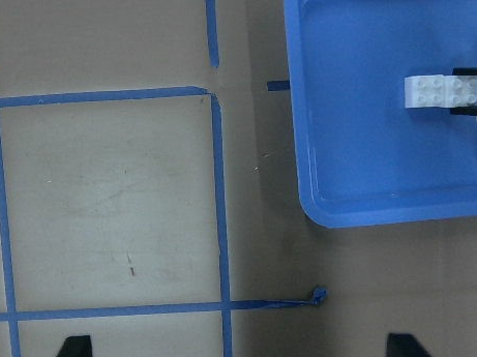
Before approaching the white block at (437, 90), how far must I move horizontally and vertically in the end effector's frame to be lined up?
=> Shift 22.6 cm to the right and 10.1 cm up.
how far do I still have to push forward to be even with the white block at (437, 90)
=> Still 34.2 cm.
